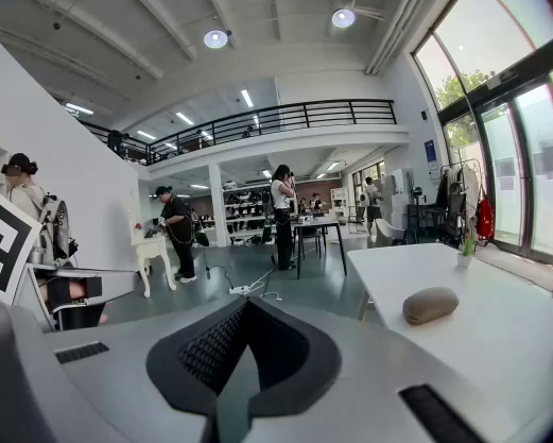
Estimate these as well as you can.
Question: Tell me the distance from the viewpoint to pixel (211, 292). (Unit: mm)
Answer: 1815 mm

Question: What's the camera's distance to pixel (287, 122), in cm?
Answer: 382.7 cm

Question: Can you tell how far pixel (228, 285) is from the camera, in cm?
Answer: 201.9 cm

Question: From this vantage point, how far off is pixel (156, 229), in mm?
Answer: 1974 mm

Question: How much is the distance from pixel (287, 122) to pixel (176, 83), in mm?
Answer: 3671 mm

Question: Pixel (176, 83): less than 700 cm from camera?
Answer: yes

